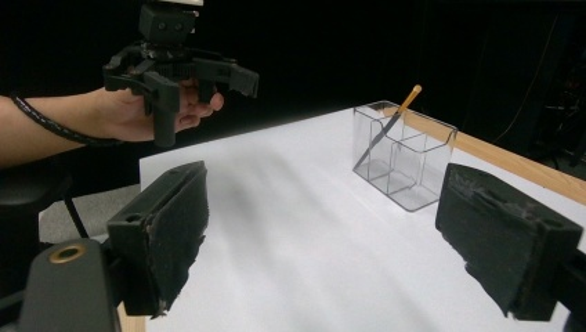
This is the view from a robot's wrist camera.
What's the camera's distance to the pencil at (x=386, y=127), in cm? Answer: 40.5
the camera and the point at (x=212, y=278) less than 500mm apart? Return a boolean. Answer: true
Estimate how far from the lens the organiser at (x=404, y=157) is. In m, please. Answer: 0.354
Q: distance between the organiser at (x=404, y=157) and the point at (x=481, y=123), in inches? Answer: 54.3
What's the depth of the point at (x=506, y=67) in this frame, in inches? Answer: 50.6
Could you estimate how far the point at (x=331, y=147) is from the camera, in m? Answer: 0.545
